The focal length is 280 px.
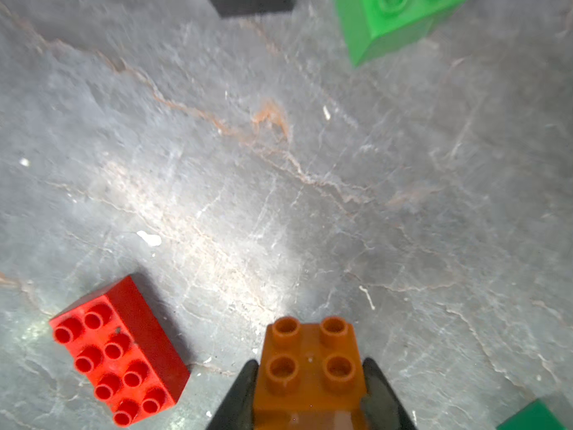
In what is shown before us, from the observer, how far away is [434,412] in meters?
0.163

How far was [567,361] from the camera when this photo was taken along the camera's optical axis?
0.151m

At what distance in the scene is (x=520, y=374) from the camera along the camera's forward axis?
15.4 centimetres

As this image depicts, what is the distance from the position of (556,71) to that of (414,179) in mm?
78

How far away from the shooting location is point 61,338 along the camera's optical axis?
5.44 inches

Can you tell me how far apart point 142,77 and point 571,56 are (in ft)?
0.639

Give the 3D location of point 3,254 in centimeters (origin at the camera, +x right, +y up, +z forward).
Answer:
(-14.2, -1.8, 15.5)

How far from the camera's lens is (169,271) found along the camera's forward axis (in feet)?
0.497

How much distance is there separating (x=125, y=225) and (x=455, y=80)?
6.73 inches

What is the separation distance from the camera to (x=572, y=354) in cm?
14.9

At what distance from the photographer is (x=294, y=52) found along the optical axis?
0.124m

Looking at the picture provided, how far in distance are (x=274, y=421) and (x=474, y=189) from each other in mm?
129

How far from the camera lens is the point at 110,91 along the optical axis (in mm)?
133

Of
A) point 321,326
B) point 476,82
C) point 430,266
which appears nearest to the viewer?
point 321,326

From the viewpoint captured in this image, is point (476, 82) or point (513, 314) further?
point (513, 314)

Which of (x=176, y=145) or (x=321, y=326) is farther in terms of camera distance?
(x=176, y=145)

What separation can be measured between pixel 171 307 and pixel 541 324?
205 mm

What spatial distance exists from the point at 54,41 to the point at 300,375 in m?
0.162

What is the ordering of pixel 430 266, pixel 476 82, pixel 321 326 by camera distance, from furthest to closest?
pixel 430 266
pixel 476 82
pixel 321 326

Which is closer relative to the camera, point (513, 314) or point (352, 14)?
point (352, 14)

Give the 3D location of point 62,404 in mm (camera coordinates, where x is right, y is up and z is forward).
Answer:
(-129, -102, 175)

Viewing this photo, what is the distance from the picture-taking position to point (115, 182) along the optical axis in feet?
0.468

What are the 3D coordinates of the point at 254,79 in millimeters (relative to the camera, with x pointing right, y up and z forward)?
(-14, 57, 128)
